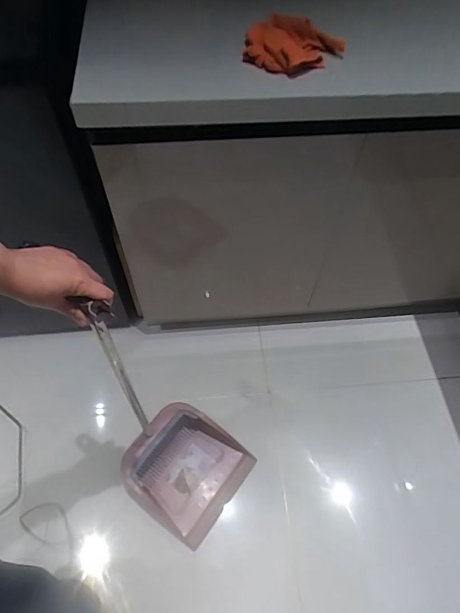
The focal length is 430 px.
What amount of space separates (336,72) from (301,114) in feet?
0.398

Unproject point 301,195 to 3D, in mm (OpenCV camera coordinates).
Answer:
(172, -266, 1041)

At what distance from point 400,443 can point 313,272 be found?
0.557 meters

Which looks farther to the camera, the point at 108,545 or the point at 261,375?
the point at 261,375

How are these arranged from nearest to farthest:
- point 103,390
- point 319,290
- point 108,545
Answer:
point 108,545 → point 103,390 → point 319,290

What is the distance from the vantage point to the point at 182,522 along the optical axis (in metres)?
1.064

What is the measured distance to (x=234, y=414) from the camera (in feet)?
3.931

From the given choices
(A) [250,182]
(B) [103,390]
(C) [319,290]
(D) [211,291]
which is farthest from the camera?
(D) [211,291]

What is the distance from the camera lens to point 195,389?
1222 mm

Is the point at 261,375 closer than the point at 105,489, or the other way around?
the point at 105,489

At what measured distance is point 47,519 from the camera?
1.038 meters

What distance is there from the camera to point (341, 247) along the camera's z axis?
1.218 meters

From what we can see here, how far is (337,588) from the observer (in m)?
1.015

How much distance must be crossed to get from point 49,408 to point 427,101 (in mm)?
1110

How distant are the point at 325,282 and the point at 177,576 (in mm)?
893

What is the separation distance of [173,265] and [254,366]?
0.488 metres

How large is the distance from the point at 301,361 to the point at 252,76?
80.0cm

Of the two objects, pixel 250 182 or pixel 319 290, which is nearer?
pixel 250 182

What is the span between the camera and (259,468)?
3.722 ft

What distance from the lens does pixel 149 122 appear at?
0.670 m

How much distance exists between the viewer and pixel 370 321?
1387 millimetres

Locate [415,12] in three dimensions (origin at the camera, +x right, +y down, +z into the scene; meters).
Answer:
(0.304, -0.483, 0.712)

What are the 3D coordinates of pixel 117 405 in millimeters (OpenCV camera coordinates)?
(-307, 271, 1183)
